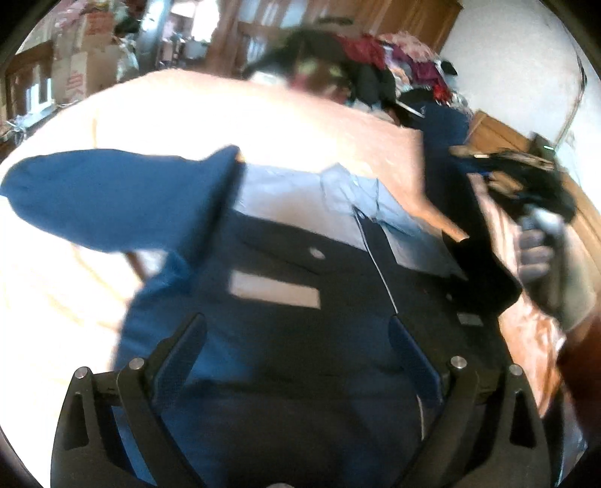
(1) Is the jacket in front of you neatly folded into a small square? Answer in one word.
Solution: No
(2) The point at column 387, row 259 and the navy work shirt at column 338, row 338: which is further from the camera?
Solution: the point at column 387, row 259
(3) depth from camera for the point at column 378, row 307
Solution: approx. 22.4 cm
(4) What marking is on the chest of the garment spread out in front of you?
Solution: There is a pale horizontal strip across one side of the chest.
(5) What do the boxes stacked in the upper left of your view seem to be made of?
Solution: They seem to be made of cardboard.
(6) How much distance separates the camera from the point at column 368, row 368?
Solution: approx. 17.1 cm
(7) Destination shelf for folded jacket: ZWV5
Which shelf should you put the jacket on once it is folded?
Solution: The folded jacket should go on shelf ZWV5.
